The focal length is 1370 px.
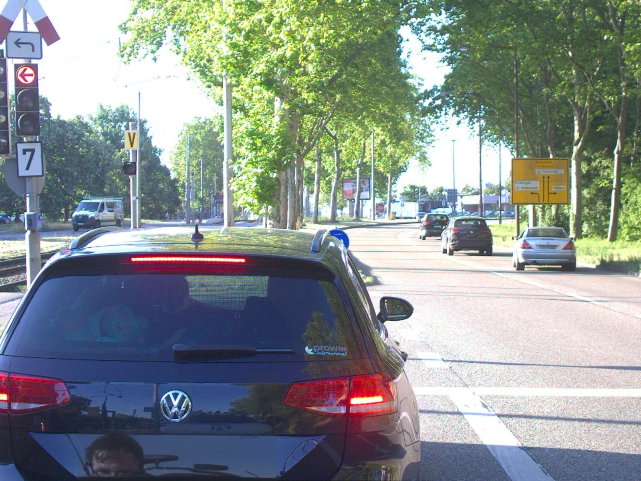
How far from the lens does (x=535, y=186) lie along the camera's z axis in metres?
67.4

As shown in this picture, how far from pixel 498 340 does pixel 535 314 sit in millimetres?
4575

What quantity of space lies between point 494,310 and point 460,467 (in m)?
13.9

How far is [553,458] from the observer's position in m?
8.75

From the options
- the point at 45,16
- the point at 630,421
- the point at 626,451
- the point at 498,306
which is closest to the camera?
the point at 626,451

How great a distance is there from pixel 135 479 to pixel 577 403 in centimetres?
712

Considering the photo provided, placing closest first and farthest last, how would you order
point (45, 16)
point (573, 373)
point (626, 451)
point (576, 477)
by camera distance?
1. point (576, 477)
2. point (626, 451)
3. point (573, 373)
4. point (45, 16)

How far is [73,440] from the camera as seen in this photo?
4.71 meters

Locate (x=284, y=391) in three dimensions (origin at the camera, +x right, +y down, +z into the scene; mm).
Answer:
(-123, 512, 4714)

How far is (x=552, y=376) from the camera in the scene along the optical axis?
13.1 m

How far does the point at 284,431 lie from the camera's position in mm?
4712

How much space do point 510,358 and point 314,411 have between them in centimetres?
1017

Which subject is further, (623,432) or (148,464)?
(623,432)

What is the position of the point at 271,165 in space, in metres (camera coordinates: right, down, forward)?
(-1.45, -2.20, 40.66)

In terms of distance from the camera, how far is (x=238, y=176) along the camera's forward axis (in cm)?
4280

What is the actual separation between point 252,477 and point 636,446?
510 centimetres

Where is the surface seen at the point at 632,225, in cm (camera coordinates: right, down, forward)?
(1714, -82, 7542)

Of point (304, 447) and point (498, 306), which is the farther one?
point (498, 306)

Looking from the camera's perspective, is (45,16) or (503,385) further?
(45,16)

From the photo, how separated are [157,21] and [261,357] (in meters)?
58.5

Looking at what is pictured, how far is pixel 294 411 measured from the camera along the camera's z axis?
472cm

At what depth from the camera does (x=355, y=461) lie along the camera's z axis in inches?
189

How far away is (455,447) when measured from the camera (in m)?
9.13
